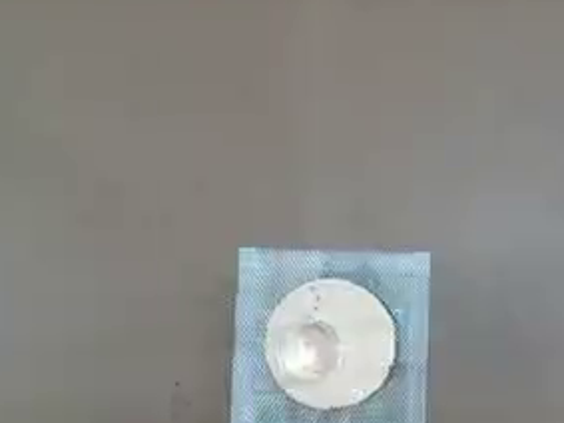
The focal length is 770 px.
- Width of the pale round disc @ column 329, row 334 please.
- 8.2 centimetres
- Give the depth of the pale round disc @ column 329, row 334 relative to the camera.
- 49.0 centimetres
